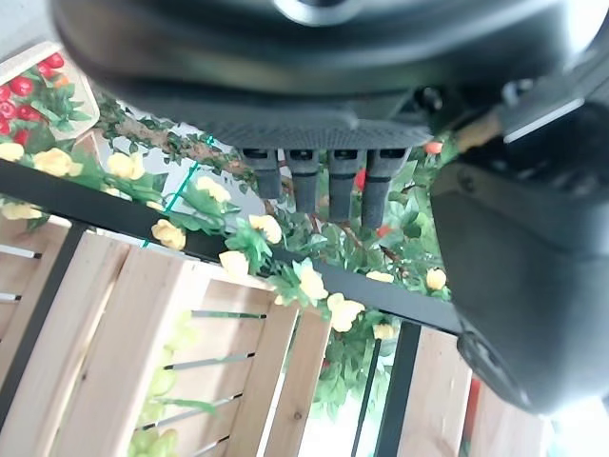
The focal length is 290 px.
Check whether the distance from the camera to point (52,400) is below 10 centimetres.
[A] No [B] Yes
A
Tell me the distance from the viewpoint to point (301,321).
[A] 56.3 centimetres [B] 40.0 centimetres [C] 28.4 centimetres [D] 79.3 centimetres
A
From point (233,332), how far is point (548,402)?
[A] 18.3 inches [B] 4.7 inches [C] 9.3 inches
A
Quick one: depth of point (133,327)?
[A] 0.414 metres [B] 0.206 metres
B
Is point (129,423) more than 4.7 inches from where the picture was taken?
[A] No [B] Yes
B
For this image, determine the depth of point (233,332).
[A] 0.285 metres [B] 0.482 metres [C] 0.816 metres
B
